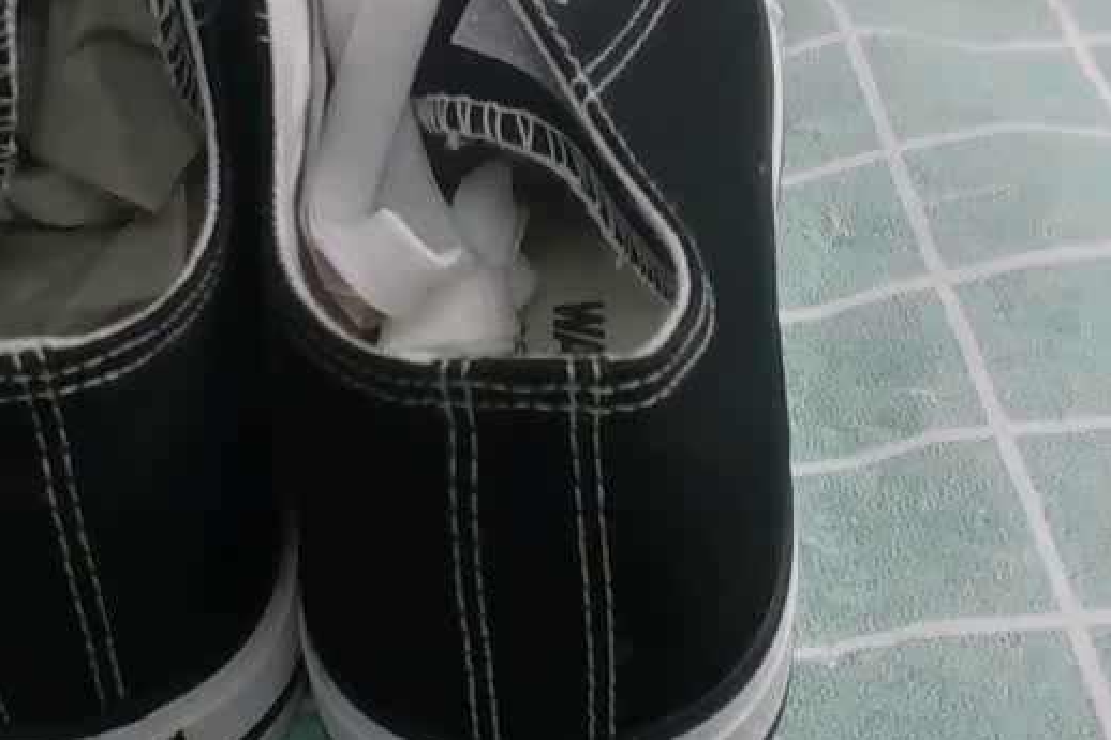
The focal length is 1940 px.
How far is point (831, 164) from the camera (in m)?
0.375
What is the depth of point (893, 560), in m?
0.301
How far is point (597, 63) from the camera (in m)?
0.213
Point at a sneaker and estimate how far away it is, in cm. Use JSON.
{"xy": [605, 69], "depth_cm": 21.2}
